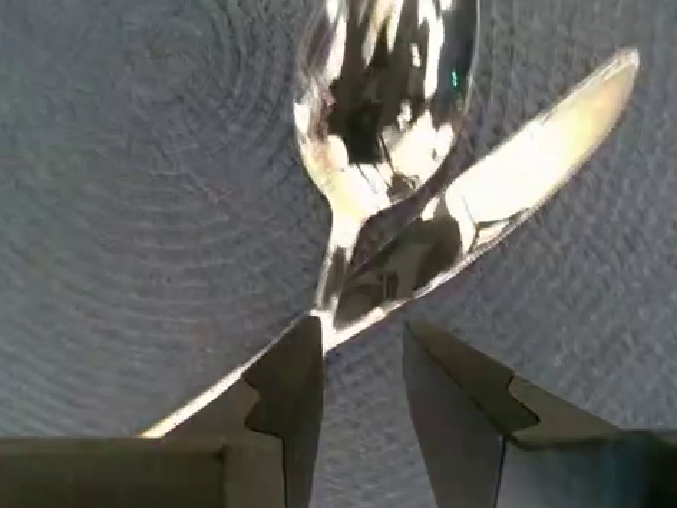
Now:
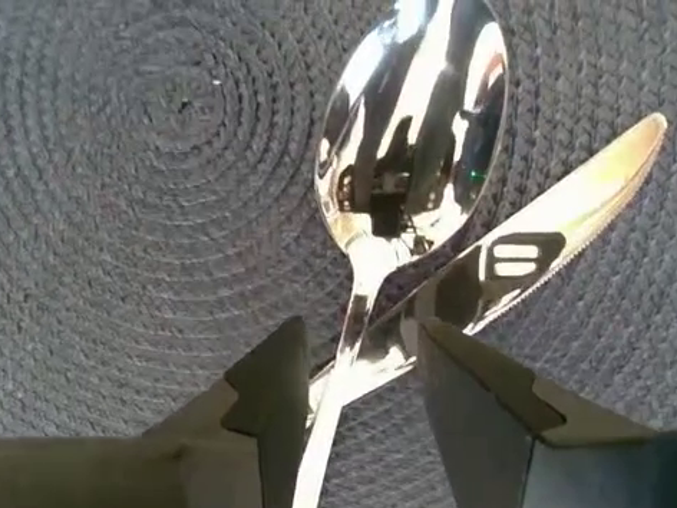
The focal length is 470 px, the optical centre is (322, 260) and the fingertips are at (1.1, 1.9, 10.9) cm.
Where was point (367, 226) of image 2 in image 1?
[346, 168]
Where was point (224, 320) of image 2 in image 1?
[210, 268]
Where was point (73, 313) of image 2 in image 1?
[62, 266]
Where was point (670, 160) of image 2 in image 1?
[643, 99]
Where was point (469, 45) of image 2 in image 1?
out of view
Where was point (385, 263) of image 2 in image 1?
[364, 209]
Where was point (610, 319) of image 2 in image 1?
[585, 259]
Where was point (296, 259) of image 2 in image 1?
[278, 205]
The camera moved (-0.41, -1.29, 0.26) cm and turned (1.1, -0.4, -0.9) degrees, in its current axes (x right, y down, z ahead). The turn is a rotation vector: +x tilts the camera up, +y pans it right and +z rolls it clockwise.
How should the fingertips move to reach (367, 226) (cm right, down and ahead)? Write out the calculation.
In image 1: (346, 168)
Lens distortion: small
Corrected for the turn = (346, 168) rotated by (-1.1, 0.4, 0.9) degrees = (351, 178)
Shift in y = 178 - 226 = -48 px
Pixels from centre = 178 - 260 = -82 px
Depth = (focal length * move down - pixels from centre * move ahead) / shift = (470 * (-1.29) - (-82) * 0.26) / (-48) = (-606.3 - (-21.32)) / (-48) = -584.98 / (-48) = 12.2 cm
Right of the camera = (x - centre x) * depth / focal length = (367 - 322) * 12.2 / 470 = 1.2 cm
Down from the camera = (y - centre y) * depth / focal length = (226 - 260) * 12.2 / 470 = -0.9 cm
From the fingertips = (right, down, depth) - fingertips = (1.2, -0.9, 12.2) - (1.1, 1.9, 10.9) = (0.1, -2.8, 1.3) cm
Between the fingers? no
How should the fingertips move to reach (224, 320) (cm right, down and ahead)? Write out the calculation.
In image 1: (210, 268)
Lens distortion: small
Corrected for the turn = (210, 268) rotated by (-1.1, 0.4, 0.9) degrees = (213, 275)
Shift in y = 275 - 320 = -45 px
Pixels from centre = 275 - 260 = 15 px
Depth = (focal length * move down - pixels from centre * move ahead) / shift = (470 * (-1.29) - 15 * 0.26) / (-45) = (-606.3 - 3.9) / (-45) = -610.2 / (-45) = 13.6 cm
Right of the camera = (x - centre x) * depth / focal length = (224 - 322) * 13.6 / 470 = -2.8 cm
Down from the camera = (y - centre y) * depth / focal length = (320 - 260) * 13.6 / 470 = 1.7 cm
From the fingertips = (right, down, depth) - fingertips = (-2.8, 1.7, 13.6) - (1.1, 1.9, 10.9) = (-3.9, -0.2, 2.7) cm
Between the fingers? no
